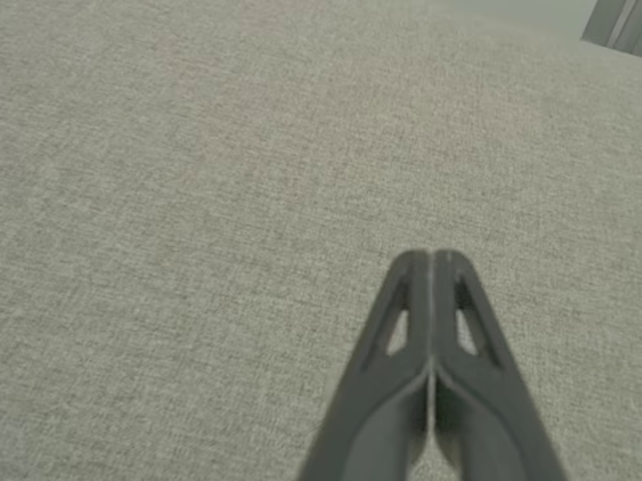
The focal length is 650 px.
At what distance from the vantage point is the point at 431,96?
308 millimetres

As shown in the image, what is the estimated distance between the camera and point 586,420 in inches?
7.59

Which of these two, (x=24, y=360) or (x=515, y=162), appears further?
(x=515, y=162)

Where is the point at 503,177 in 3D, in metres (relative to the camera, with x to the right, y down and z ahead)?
(0.078, -0.027, 0.269)

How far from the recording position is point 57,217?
0.23 metres

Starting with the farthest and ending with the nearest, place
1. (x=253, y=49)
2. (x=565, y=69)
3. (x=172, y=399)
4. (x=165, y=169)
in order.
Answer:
(x=565, y=69) → (x=253, y=49) → (x=165, y=169) → (x=172, y=399)

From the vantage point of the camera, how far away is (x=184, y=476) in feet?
0.57

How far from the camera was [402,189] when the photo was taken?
256 mm

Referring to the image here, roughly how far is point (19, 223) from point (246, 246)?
0.239ft

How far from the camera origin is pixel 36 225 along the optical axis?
225 mm

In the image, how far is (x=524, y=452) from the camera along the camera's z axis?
68mm

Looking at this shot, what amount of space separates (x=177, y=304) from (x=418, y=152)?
12.2cm

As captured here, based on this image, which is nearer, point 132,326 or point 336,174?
point 132,326

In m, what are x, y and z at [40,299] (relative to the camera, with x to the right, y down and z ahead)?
(-0.083, 0.018, 0.206)

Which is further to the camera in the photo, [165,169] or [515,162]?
[515,162]

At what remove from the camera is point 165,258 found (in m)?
0.22

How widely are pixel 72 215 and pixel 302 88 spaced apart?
0.12 metres

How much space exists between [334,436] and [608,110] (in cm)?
31.0

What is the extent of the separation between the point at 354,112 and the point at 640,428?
174mm

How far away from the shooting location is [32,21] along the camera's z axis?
1.038 ft

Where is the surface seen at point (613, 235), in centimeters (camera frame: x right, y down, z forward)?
(11.9, -0.2, 25.2)

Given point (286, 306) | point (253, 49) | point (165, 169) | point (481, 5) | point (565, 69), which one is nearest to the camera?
point (286, 306)
